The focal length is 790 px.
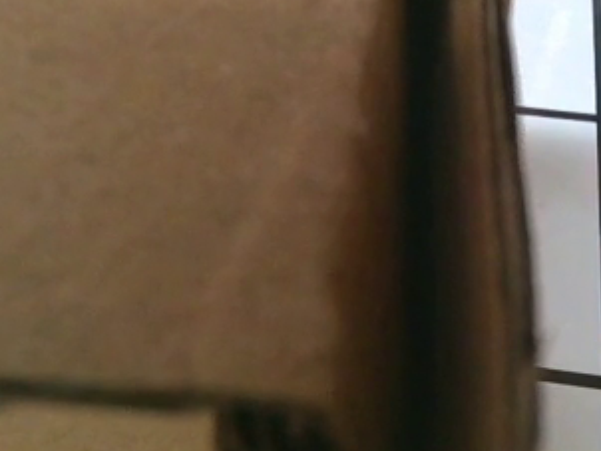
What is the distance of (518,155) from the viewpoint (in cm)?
23.7

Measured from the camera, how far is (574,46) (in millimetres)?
281

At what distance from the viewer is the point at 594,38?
0.927ft

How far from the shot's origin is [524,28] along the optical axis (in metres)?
0.29

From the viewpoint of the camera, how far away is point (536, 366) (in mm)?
194

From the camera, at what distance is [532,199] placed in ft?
0.78

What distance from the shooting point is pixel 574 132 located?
9.96 inches
